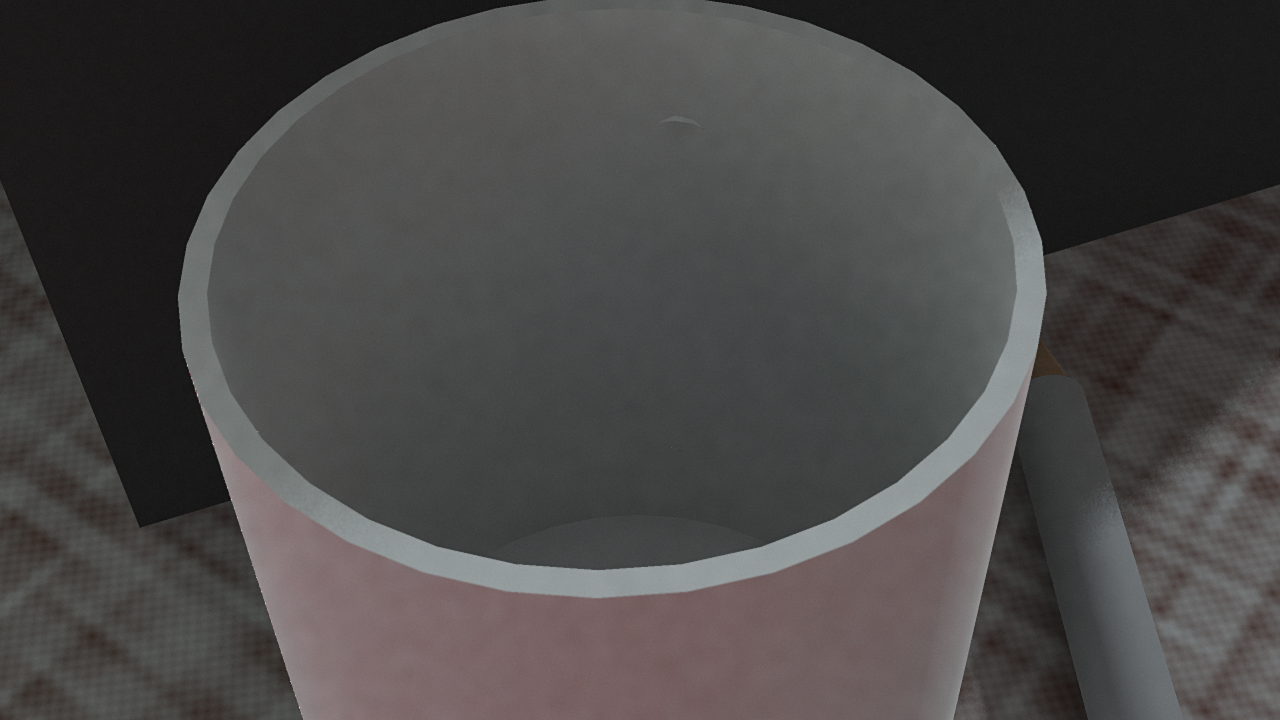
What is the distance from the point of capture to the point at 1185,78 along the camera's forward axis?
0.307m

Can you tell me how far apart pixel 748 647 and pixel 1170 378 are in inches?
6.94

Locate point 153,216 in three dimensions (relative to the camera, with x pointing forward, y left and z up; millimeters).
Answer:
(242, 72, 21)

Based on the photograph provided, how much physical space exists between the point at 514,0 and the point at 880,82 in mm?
67

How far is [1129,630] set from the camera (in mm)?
252

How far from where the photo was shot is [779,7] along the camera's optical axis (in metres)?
0.259

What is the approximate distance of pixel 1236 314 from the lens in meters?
0.316

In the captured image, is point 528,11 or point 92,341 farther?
point 92,341

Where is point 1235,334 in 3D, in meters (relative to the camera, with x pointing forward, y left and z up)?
(0.313, -0.113, 0.005)

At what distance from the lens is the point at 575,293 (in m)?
0.241

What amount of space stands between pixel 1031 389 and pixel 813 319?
7.1cm

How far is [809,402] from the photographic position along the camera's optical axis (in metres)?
0.245

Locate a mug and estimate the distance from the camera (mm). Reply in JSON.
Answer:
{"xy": [617, 370], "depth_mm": 254}

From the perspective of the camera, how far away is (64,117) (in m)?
0.225

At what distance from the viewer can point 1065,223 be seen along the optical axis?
0.324 meters

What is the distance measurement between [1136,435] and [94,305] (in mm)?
180

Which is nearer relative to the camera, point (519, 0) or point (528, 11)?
point (528, 11)

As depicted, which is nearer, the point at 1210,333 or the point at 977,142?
the point at 977,142
